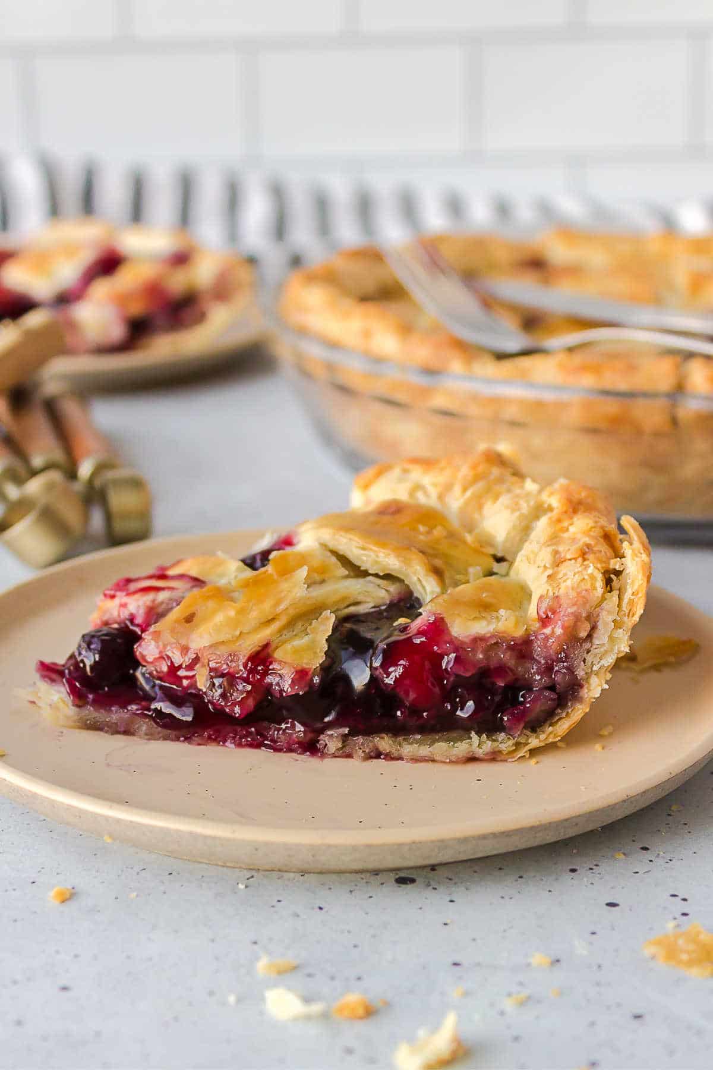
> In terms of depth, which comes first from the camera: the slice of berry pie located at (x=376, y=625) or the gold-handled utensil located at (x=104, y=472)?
Closer: the slice of berry pie
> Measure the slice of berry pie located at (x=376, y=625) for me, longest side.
Probably 0.120 m.
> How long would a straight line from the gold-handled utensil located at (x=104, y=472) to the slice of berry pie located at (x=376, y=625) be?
Somewhere around 0.133 m.
